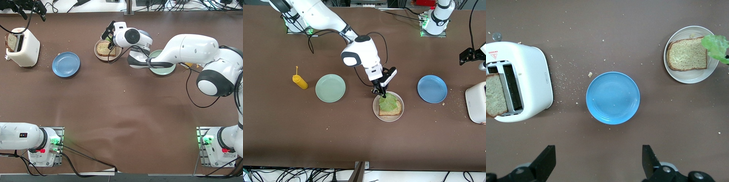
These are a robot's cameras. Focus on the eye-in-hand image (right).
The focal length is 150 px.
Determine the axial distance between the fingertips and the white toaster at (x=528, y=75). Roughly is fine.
25 centimetres.
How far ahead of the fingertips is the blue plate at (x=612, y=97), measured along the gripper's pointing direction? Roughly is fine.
40 centimetres.
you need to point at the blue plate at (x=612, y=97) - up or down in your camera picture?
Up.
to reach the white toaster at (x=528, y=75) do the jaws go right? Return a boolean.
False
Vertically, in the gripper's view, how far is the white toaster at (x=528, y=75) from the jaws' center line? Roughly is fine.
9 centimetres up.
